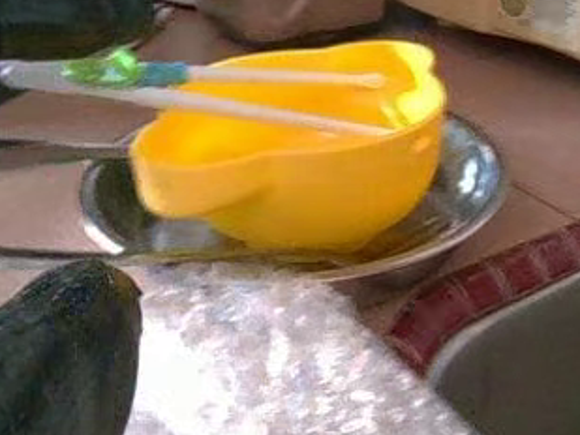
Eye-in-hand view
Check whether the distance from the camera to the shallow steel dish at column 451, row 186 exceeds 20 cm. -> Yes.
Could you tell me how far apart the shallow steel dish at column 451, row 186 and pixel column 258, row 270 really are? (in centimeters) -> ~10.4 cm.
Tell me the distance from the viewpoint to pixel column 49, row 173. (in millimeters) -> ~377 mm.
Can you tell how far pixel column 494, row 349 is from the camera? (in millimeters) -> ~279 mm.
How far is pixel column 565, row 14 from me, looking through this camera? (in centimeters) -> ~40.0 cm.
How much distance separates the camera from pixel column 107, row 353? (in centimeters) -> ~8.8 cm.
